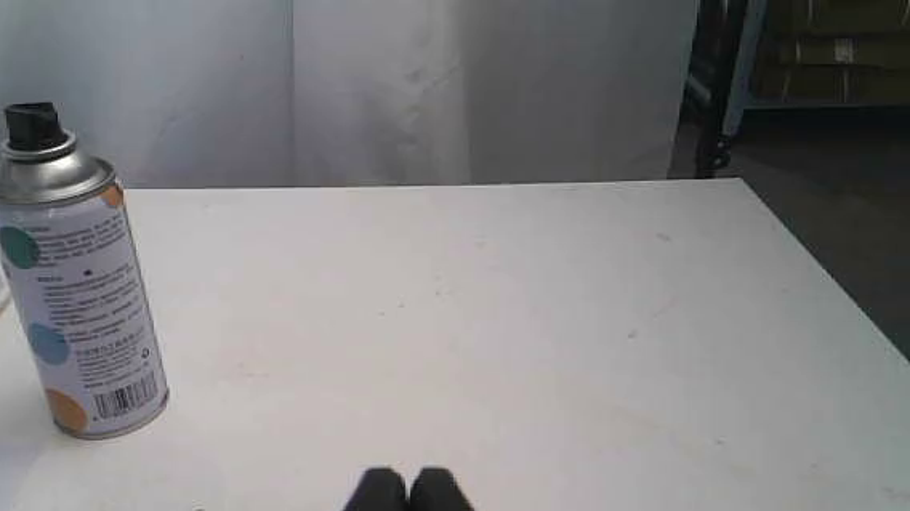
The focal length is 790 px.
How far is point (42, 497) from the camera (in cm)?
37.9
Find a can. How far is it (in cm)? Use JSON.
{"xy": [53, 199], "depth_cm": 34.4}
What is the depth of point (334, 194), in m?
0.687
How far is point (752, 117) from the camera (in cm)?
319.3
